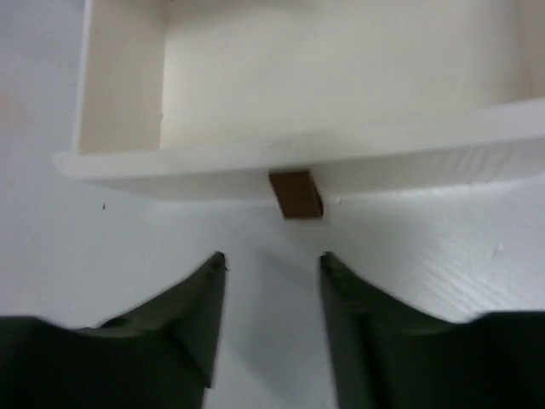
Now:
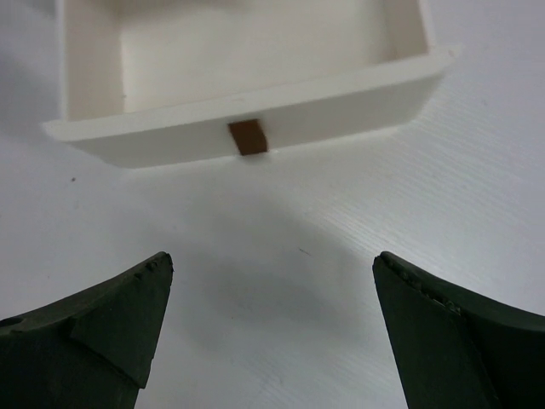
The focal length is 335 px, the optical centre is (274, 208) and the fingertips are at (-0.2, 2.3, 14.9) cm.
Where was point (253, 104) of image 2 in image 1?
[301, 153]
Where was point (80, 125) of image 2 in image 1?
[93, 160]
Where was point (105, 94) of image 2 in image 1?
[136, 116]
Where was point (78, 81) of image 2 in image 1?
[100, 102]
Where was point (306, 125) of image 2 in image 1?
[380, 177]
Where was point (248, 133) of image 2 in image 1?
[291, 191]
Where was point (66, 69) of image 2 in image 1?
[84, 88]
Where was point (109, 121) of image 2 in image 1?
[128, 158]
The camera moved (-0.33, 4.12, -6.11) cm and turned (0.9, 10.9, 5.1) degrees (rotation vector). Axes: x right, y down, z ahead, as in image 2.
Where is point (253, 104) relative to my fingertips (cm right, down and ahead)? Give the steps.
In image 1: (301, 153)
Lens distortion: small
Without the rotation = (301, 153) rotated by (-0.9, -10.9, -5.1) degrees = (232, 159)
Parallax in y = 159 - 104 = 55 px
Pixels from centre = 159 - 208 = -49 px
Depth = (focal length · move down - pixels from centre · move ahead) / parallax = (335 · 4.12 - (-49) · (-6.11)) / 55 = (1380.2 - 299.39) / 55 = 1080.81 / 55 = 19.7 cm
Right of the camera = (x - centre x) · depth / focal length = (253 - 274) · 19.7 / 335 = -1.2 cm
Down from the camera = (y - centre y) · depth / focal length = (104 - 208) · 19.7 / 335 = -6.1 cm
Offset = (right, down, depth) - fingertips = (-1.2, -6.1, 19.7) - (-0.2, 2.3, 14.9) = (-1.0, -8.4, 4.8) cm
Between the fingers? no
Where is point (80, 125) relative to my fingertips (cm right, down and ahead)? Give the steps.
In image 1: (93, 160)
Lens distortion: small
Without the rotation = (93, 160) rotated by (-0.9, -10.9, -5.1) degrees = (-4, 181)
Parallax in x = -4 - 80 = -84 px
Pixels from centre = -4 - 274 = -278 px
Depth = (focal length · move right - pixels from centre · move ahead) / parallax = (335 · (-0.33) - (-278) · (-6.11)) / (-84) = (-110.55 - 1698.58) / (-84) = -1809.13 / (-84) = 21.5 cm
Right of the camera ≈ -12.6 cm
Down from the camera ≈ -5.4 cm
Offset = (right, down, depth) - fingertips = (-12.6, -5.4, 21.5) - (-0.2, 2.3, 14.9) = (-12.4, -7.7, 6.6) cm
Between the fingers? no
